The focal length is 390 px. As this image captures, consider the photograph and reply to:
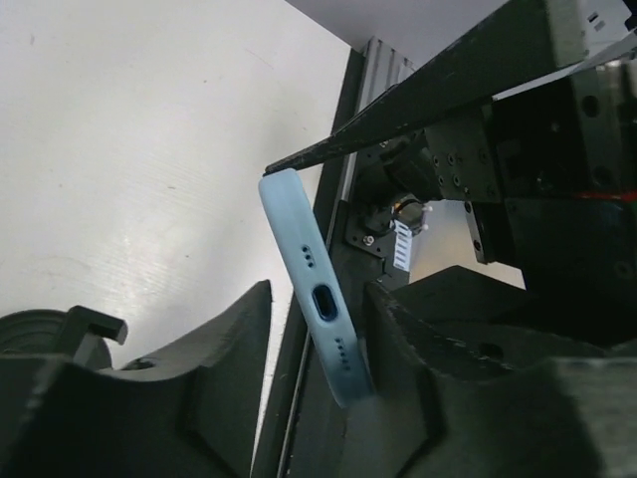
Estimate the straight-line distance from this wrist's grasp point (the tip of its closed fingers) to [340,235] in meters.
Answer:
0.371

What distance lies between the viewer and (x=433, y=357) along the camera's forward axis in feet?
0.258

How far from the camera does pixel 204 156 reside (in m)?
0.453

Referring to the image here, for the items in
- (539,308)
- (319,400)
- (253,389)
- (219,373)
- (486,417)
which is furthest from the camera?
(319,400)

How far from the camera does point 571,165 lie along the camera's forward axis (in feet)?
0.445

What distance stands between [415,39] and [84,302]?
0.644 meters

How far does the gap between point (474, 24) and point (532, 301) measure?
0.634 metres

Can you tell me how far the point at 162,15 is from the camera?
47.8 cm

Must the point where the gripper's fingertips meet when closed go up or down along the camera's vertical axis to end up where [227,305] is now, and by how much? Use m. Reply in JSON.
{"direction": "down", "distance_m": 0.047}

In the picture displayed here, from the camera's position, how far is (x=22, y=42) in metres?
0.386

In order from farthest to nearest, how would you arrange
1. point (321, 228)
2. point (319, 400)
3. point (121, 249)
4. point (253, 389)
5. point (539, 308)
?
point (321, 228), point (319, 400), point (121, 249), point (539, 308), point (253, 389)

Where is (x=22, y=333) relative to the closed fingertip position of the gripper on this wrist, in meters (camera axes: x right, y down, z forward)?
(-0.240, 0.054, 0.163)

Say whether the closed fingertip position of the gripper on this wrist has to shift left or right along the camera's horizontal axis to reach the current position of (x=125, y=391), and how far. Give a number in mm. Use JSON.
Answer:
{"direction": "left", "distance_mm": 20}

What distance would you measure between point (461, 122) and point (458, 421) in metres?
0.143

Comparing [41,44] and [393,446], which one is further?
[41,44]

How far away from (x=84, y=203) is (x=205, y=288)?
142 mm

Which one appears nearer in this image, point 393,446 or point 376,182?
point 393,446

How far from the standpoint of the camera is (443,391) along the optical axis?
0.155 ft

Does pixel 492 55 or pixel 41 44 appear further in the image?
pixel 41 44

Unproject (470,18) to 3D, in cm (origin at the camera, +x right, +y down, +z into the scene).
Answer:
(24.1, -36.5, 62.3)

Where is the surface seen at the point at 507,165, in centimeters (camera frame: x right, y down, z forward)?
(7.4, -3.1, 15.4)

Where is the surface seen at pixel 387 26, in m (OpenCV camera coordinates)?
(0.114, -0.372, 0.658)

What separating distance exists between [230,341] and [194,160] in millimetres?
395

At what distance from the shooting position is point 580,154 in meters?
0.131

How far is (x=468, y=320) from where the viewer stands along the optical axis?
0.489 ft

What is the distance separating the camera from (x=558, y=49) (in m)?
0.097

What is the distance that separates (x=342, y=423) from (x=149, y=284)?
0.860 feet
